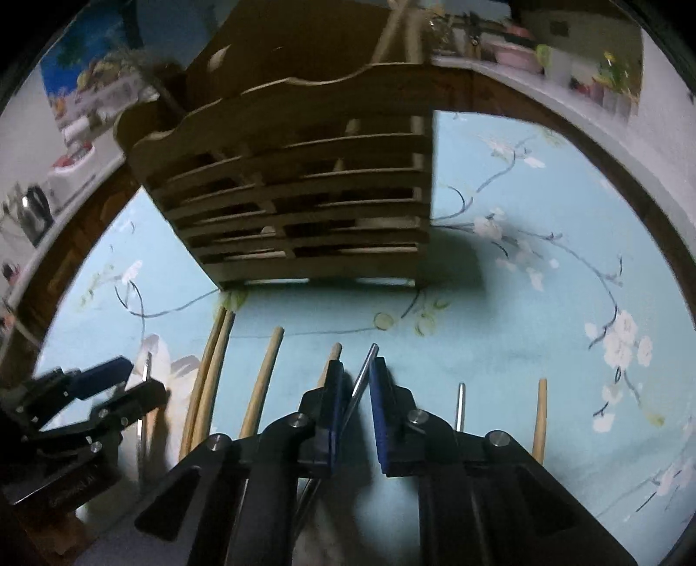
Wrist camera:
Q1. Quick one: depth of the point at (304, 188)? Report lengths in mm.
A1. About 106mm

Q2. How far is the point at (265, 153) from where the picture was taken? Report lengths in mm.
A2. About 91mm

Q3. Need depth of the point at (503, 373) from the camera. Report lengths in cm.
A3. About 11.3cm

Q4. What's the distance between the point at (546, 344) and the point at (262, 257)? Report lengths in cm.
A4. About 16.5cm

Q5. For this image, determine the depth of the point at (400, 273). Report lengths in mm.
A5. About 146mm

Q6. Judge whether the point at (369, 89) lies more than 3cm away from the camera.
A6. Yes

